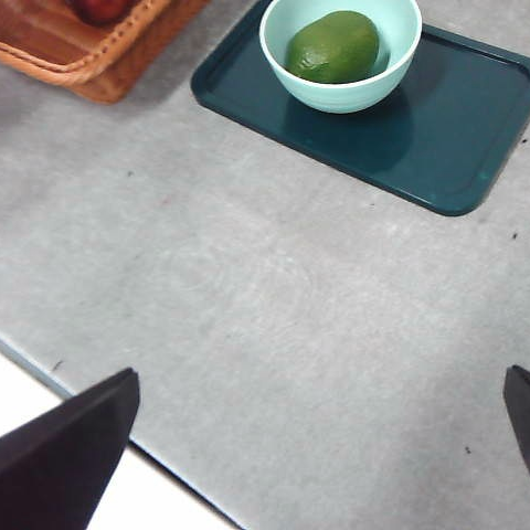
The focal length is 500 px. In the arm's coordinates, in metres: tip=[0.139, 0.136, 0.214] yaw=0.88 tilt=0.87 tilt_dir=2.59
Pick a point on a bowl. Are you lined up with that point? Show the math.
Bowl: at (340, 95)
Where the gripper would land if lowered vertically: (372, 470)
Offset right in the image ~ -0.010 m
Offset up in the image ~ 0.241 m
Image right, in the arm's axes = (cos(yaw), sin(yaw)) = (cos(0.88), sin(0.88)) = (0.637, 0.771)
Image up, in the arm's axes = (-sin(yaw), cos(yaw)) = (-0.771, 0.637)
Move = offset right * image right + offset up * image up = -0.010 * (0.637, 0.771) + 0.241 * (-0.771, 0.637) = (-0.192, 0.146) m
New position = tip + move = (0.139, 0.136) + (-0.192, 0.146) = (-0.053, 0.282) m
Length of the move = sqrt((-0.192)**2 + 0.146**2) = 0.241 m
Lined up (within 0.02 m)? 0.241 >= 0.02, so no
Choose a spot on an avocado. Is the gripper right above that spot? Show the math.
Avocado: at (334, 46)
Where the gripper would land if lowered vertically: (372, 470)
Offset right in the image ~ -0.014 m
Offset up in the image ~ 0.283 m
Image right, in the arm's axes = (cos(yaw), sin(yaw)) = (cos(0.88), sin(0.88)) = (0.637, 0.771)
Image up, in the arm's axes = (-sin(yaw), cos(yaw)) = (-0.771, 0.637)
Move = offset right * image right + offset up * image up = -0.014 * (0.637, 0.771) + 0.283 * (-0.771, 0.637) = (-0.227, 0.169) m
New position = tip + move = (0.139, 0.136) + (-0.227, 0.169) = (-0.088, 0.305) m
Length of the move = sqrt((-0.227)**2 + 0.169**2) = 0.283 m
Lined up (within 0.02 m)? 0.283 >= 0.02, so no
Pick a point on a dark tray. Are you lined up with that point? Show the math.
Dark tray: at (444, 123)
Where the gripper would land if lowered vertically: (372, 470)
Offset right in the image ~ 0.067 m
Offset up in the image ~ 0.254 m
Image right, in the arm's axes = (cos(yaw), sin(yaw)) = (cos(0.88), sin(0.88)) = (0.637, 0.771)
Image up, in the arm's axes = (-sin(yaw), cos(yaw)) = (-0.771, 0.637)
Move = offset right * image right + offset up * image up = 0.067 * (0.637, 0.771) + 0.254 * (-0.771, 0.637) = (-0.153, 0.213) m
New position = tip + move = (0.139, 0.136) + (-0.153, 0.213) = (-0.014, 0.349) m
Length of the move = sqrt((-0.153)**2 + 0.213**2) = 0.262 m
Lined up (within 0.02 m)? 0.262 >= 0.02, so no
